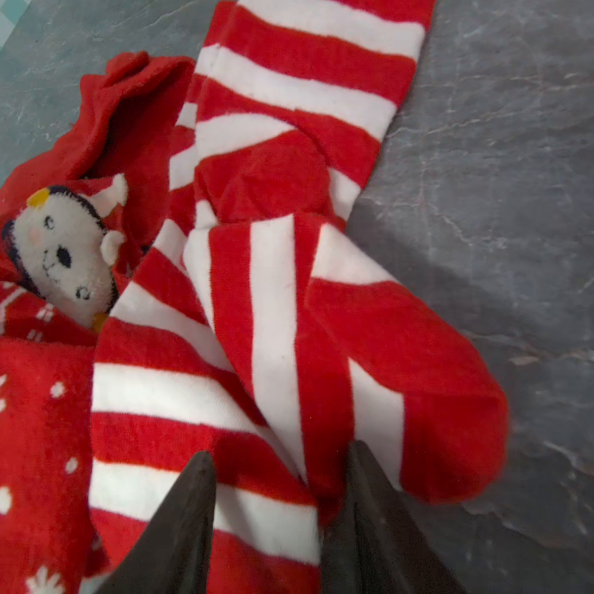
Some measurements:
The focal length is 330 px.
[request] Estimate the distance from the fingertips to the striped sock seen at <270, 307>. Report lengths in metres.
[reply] Roughly 0.046 m.
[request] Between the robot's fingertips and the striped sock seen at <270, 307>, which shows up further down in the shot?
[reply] The robot's fingertips.
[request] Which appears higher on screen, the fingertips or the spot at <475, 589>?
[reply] The fingertips.
